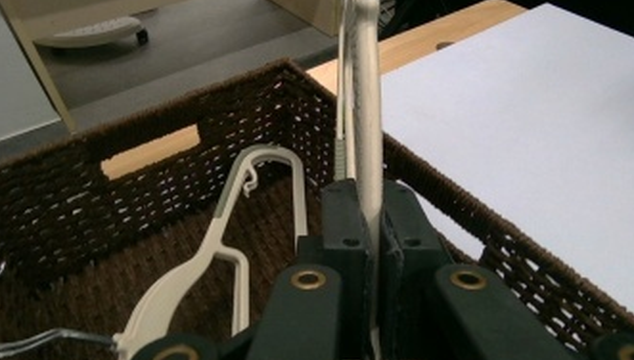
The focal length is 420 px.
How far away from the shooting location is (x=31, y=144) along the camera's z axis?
1.311 m

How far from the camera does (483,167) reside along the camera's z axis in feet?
1.460

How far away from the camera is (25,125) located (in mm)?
1272

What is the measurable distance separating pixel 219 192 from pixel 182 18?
1845 mm

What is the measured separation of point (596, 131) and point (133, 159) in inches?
21.18

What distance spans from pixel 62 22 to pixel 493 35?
3.918 ft

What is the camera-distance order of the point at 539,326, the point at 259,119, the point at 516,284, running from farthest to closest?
the point at 259,119, the point at 516,284, the point at 539,326

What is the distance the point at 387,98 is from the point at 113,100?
129.5 cm

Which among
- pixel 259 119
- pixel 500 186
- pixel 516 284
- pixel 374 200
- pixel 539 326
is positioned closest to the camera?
pixel 539 326

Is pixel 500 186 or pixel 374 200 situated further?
pixel 500 186

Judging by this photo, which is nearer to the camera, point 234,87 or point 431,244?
point 431,244

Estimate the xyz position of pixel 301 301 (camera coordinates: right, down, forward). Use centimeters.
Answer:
(-0.2, 2.0, 6.6)

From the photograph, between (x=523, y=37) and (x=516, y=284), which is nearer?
(x=516, y=284)

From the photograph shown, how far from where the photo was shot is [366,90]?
0.088 metres

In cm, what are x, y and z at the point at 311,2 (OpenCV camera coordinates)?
(-2.6, -80.7, 190.2)

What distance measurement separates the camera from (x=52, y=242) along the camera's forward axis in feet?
1.019

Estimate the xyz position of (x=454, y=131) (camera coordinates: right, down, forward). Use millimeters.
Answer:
(162, -57, 488)

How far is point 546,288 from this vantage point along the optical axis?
223mm

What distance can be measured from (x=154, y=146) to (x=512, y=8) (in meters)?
0.691

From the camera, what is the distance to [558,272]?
0.215 metres

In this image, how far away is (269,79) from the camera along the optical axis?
355mm

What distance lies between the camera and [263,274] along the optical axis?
0.337m

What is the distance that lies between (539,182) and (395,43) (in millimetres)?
343
